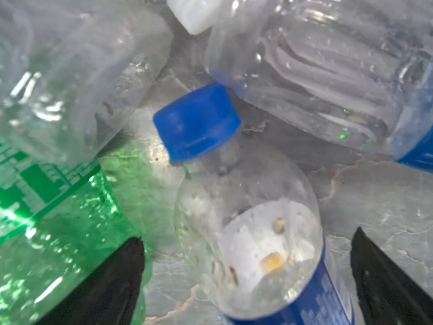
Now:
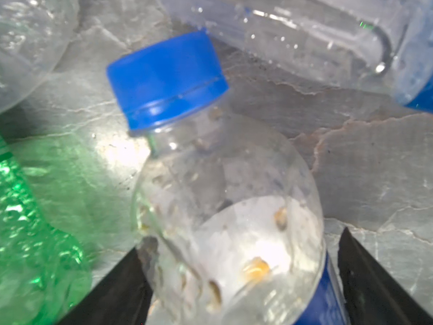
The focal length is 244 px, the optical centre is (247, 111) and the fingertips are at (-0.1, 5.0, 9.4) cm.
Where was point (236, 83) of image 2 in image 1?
[274, 125]
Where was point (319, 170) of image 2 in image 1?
[334, 197]
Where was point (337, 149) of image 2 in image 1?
[350, 181]
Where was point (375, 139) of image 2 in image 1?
[381, 175]
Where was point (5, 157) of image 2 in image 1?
[99, 170]
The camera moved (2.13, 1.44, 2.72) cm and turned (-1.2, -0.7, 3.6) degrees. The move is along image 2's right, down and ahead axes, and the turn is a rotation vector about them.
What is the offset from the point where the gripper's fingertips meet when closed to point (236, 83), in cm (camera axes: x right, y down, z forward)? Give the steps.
Match in image 1: (274, 125)
Lens distortion: small
Without the rotation = (274, 125) rotated by (1.2, 0.7, -3.6) degrees = (278, 118)
Disparity in x = 278 - 236 = 42 px
Pixels from centre = 278 - 247 = 31 px
Depth = (focal length * move right - pixels from centre * move ahead) / disparity = (244 * 2.13 - 31 * 2.72) / 42 = (519.72 - 84.32) / 42 = 435.4 / 42 = 10.4 cm
Right of the camera = (x - centre x) * depth / focal length = (236 - 247) * 10.4 / 244 = -0.5 cm
Down from the camera = (y - centre y) * depth / focal length = (83 - 111) * 10.4 / 244 = -1.2 cm
Offset = (right, down, depth) - fingertips = (-0.5, -1.2, 10.4) - (-0.1, 5.0, 9.4) = (-0.4, -6.2, 1.0) cm
Between the fingers? no
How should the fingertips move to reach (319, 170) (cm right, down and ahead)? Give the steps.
Match in image 1: (334, 197)
Lens distortion: small
Without the rotation = (334, 197) rotated by (1.2, 0.7, -3.6) degrees = (342, 186)
Disparity in x = 342 - 319 = 23 px
Pixels from centre = 342 - 247 = 95 px
Depth = (focal length * move right - pixels from centre * move ahead) / disparity = (244 * 2.13 - 95 * 2.72) / 23 = (519.72 - 258.4) / 23 = 261.32 / 23 = 11.4 cm
Right of the camera ~ 3.4 cm
Down from the camera ~ 2.6 cm
Offset = (right, down, depth) - fingertips = (3.4, 2.6, 11.4) - (-0.1, 5.0, 9.4) = (3.5, -2.4, 2.0) cm
Between the fingers? no
